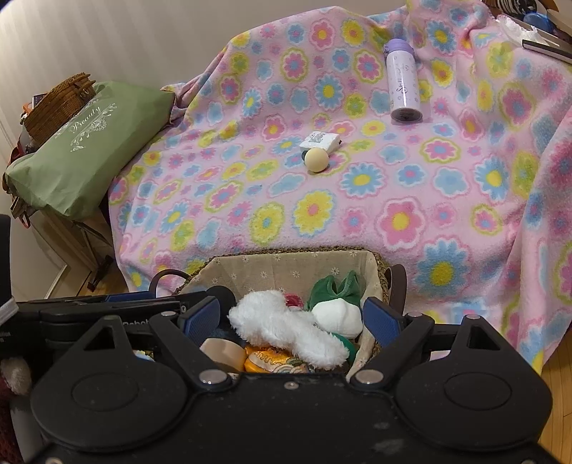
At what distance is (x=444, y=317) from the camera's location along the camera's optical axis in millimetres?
251

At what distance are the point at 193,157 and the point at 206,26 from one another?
37.5 centimetres

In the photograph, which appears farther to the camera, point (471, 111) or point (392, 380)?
point (471, 111)

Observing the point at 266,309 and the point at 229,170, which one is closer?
the point at 266,309

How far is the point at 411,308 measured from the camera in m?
0.276

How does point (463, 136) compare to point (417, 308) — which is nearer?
point (417, 308)

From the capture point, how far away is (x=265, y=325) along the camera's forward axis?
0.221m

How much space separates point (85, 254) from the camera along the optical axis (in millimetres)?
1395

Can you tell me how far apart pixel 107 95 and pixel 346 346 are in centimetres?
85.2

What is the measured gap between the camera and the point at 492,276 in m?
0.230

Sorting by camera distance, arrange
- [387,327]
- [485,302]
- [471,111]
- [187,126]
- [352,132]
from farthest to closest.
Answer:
[187,126] → [352,132] → [471,111] → [485,302] → [387,327]

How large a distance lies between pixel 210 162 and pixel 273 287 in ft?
1.196

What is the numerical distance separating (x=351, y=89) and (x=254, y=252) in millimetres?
402

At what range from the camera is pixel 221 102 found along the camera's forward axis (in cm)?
60.8

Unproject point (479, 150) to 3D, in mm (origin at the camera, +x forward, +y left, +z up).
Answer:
(313, -277, 127)

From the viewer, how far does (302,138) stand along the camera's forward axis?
1.733ft

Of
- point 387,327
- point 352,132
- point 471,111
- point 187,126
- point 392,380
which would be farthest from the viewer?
point 187,126

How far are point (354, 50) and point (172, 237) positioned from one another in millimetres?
515

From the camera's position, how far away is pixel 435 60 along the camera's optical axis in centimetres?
39.1

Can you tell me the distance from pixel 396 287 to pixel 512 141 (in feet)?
0.794

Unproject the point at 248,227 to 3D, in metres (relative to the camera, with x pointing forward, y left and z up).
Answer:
(0.365, 0.061, 0.011)

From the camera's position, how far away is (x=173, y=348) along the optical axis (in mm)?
66

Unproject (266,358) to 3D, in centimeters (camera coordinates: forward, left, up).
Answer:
(21.6, 2.3, -10.8)
